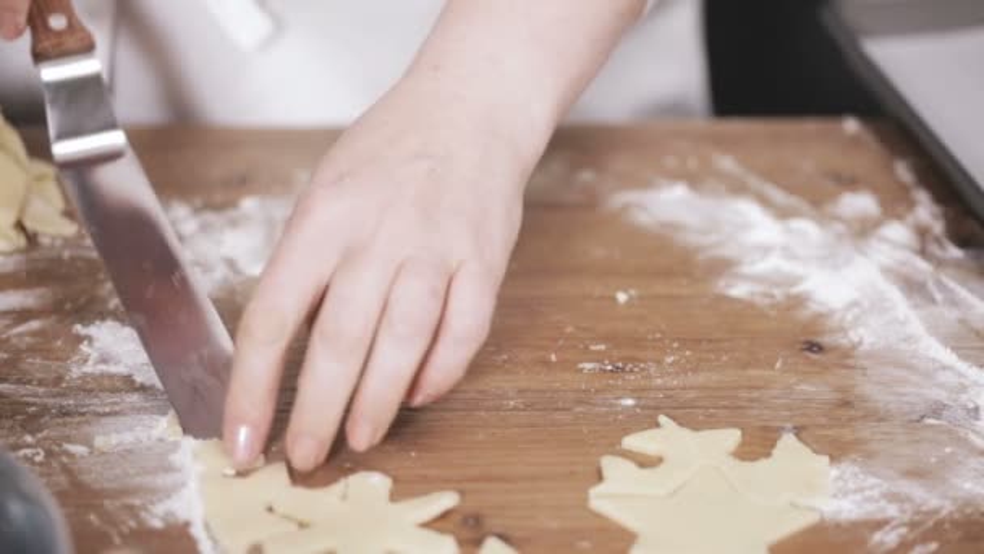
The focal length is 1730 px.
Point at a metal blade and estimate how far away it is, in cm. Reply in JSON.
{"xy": [136, 243], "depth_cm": 68.5}
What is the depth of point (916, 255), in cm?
79.2
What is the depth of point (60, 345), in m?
0.721
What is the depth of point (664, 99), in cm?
94.0
